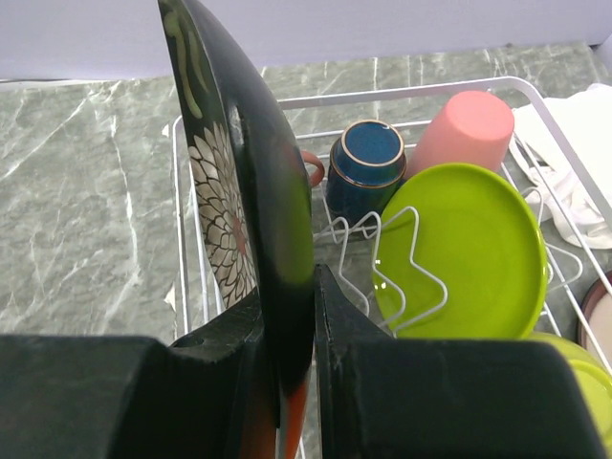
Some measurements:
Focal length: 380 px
Exchanging the white cloth rag with the dark navy cup, does the dark navy cup travel toward the image's right or left side? right
To make 'the white cloth rag is ___ the camera than the dark navy cup' true, which would you put in the blank, closer to or farther from? farther from
If the dark navy cup were pushed toward the left edge of the photo, would it get horizontally farther from the white cloth rag? yes
Would the white cloth rag need a longer hook than the dark navy cup to pull it in to the camera? yes
